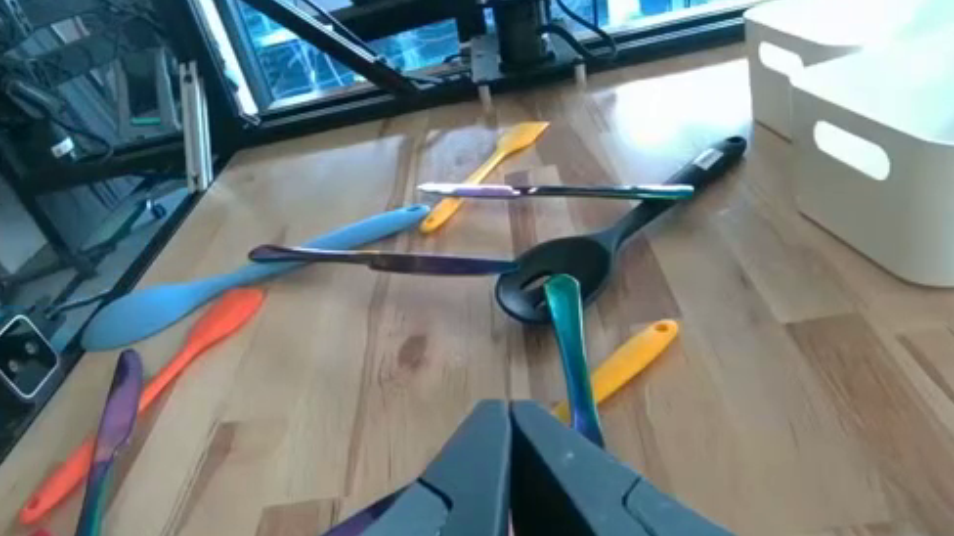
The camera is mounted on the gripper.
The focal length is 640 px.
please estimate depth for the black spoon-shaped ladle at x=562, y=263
14.8 in.

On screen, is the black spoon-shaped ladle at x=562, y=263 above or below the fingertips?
Above.

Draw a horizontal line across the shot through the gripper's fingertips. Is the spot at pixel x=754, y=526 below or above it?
Below.

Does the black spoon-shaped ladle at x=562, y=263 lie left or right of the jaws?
Right.

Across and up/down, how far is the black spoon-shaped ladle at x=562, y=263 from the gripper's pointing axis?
Right 2.1 in, down 1.9 in.

